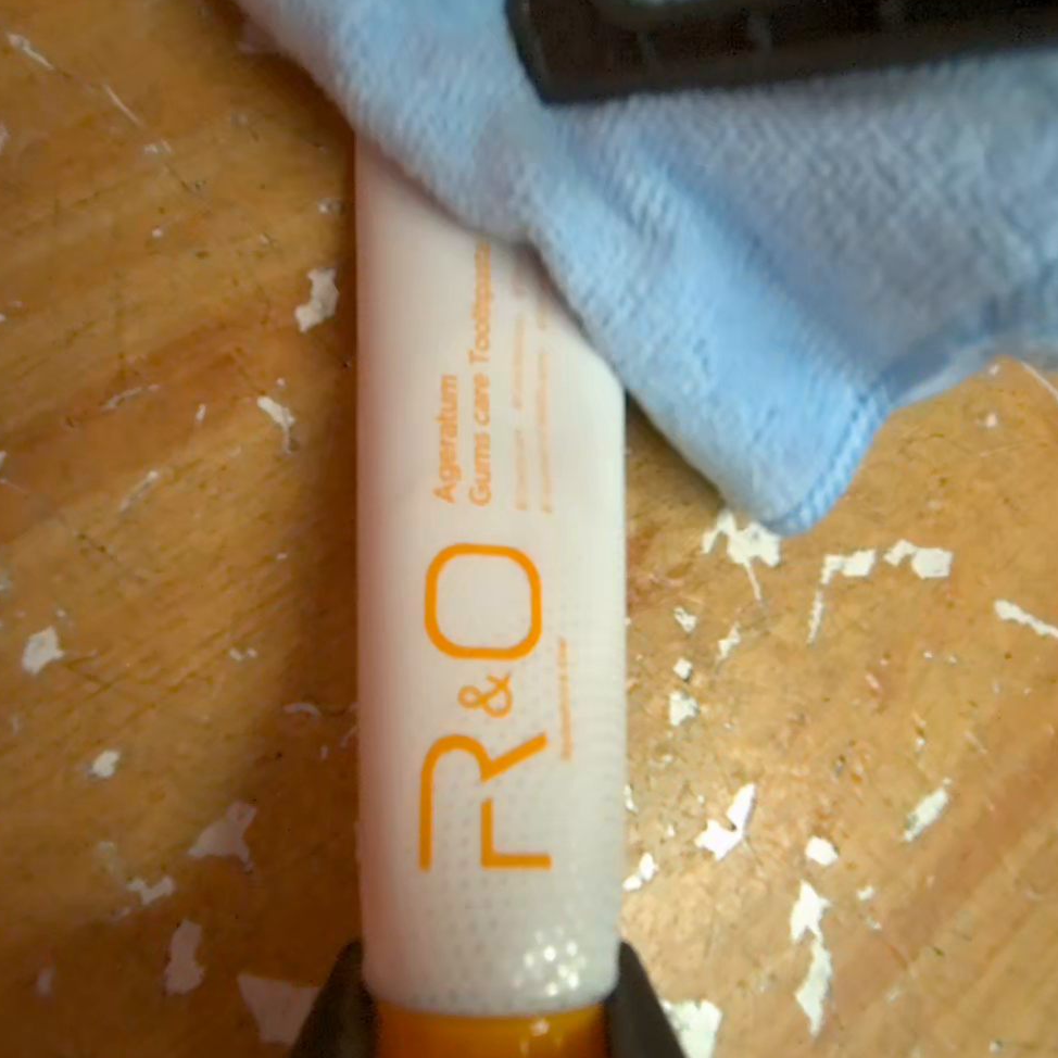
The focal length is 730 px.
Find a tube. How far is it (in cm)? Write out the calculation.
Pixel: (491, 401)
Opposite edges: (360, 693), (624, 692)
Size in pixels = sqrt((624 - 360)^2 + (693 - 692)^2) = 264 px
Real size ≈ 3.3 cm
Depth = focal length * real size / size in pixels = 730 * 3.3 / 264 = 9.1 cm
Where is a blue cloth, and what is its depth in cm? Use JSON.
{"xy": [803, 247], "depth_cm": 9.3}
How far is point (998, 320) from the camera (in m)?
0.083
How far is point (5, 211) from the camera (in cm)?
10.5
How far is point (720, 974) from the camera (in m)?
0.116
